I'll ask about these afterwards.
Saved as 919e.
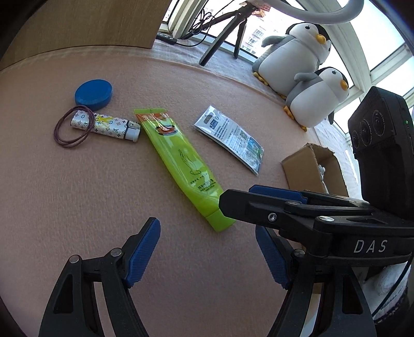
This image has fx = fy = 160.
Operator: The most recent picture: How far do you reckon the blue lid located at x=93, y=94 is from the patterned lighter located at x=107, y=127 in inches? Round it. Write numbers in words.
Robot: Two inches
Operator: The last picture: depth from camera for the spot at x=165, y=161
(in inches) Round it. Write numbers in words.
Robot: Six inches
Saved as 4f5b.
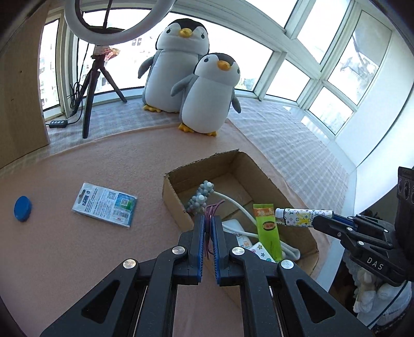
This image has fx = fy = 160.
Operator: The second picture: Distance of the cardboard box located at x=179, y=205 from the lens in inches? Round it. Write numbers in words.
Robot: Eight inches
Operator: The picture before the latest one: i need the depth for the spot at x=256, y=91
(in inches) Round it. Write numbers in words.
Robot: Thirteen inches
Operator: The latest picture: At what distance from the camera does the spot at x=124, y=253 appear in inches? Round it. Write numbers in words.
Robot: Seven inches
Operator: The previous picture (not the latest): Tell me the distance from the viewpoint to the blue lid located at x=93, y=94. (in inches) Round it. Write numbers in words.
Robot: Five inches
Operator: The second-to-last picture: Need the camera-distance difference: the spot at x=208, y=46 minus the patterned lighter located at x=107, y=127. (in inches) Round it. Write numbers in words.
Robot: Eight inches
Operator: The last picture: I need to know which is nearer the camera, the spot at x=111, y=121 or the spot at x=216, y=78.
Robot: The spot at x=216, y=78
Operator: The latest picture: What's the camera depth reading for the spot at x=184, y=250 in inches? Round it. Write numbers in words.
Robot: Three inches
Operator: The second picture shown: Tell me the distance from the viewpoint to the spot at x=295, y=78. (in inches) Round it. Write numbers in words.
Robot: Thirty-six inches
